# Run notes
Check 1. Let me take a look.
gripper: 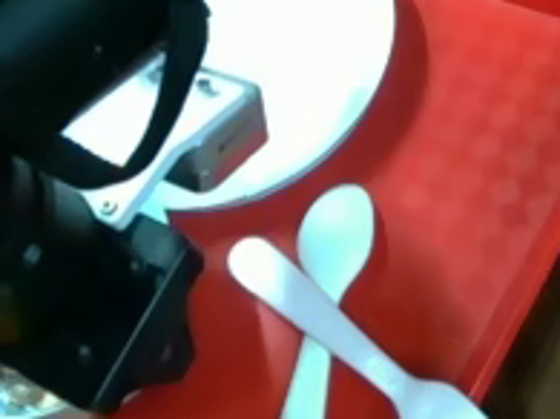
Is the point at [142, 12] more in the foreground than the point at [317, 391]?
Yes
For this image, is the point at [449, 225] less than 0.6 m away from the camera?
Yes
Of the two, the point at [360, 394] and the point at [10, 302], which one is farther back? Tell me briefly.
The point at [360, 394].
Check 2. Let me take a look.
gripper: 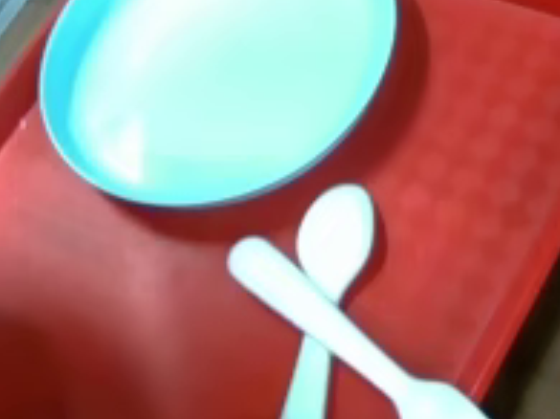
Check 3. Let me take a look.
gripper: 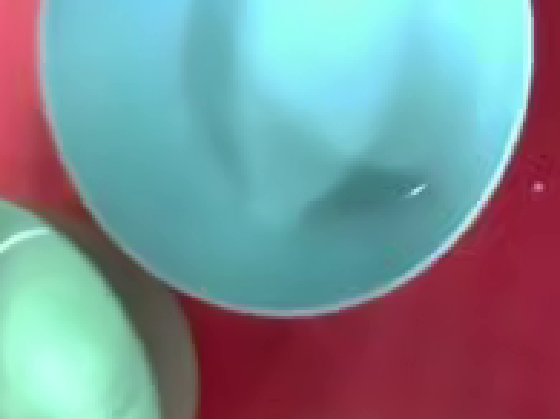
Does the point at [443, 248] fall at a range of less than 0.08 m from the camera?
No
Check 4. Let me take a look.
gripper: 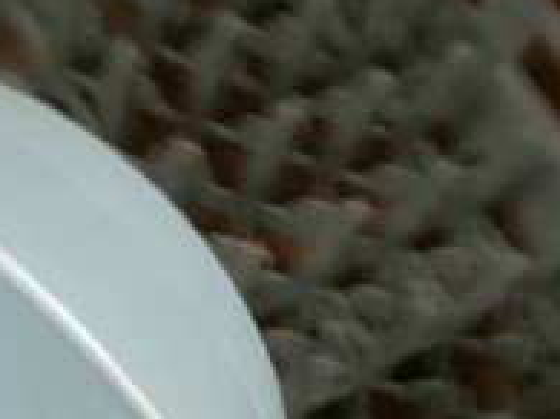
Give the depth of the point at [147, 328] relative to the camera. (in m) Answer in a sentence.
Its depth is about 0.080 m.
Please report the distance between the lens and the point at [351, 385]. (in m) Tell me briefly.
Close to 0.434 m.
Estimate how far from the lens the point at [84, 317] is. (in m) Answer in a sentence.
I'd say 0.072 m.
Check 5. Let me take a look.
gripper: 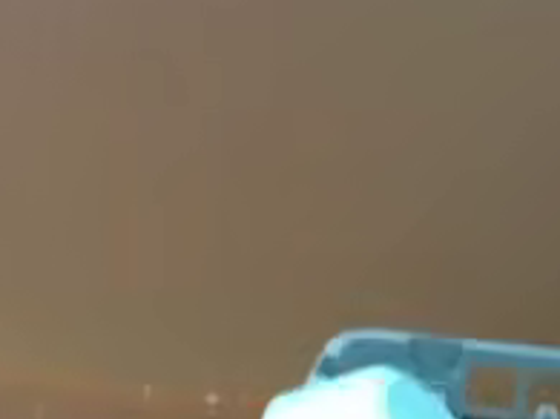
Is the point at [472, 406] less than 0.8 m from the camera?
Yes
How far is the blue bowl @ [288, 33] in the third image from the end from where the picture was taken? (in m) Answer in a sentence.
That's 0.253 m.
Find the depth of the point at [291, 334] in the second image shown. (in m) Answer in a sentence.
The point at [291, 334] in the second image shown sits about 0.401 m away.
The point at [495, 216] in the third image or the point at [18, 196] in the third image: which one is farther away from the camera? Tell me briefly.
The point at [18, 196] in the third image.
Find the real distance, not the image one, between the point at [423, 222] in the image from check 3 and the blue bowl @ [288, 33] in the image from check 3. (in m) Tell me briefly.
Around 0.066 m.
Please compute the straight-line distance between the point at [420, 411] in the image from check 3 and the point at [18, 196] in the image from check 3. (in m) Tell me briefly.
About 0.144 m apart.
